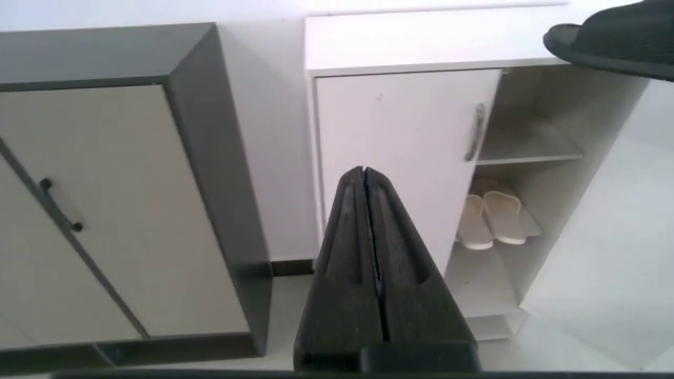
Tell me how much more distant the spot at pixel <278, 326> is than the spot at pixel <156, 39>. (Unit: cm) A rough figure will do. 41
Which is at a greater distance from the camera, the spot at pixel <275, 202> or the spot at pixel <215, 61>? spot at pixel <275, 202>
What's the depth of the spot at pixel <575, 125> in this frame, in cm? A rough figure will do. 62
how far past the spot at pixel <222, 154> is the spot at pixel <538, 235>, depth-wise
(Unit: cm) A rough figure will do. 10
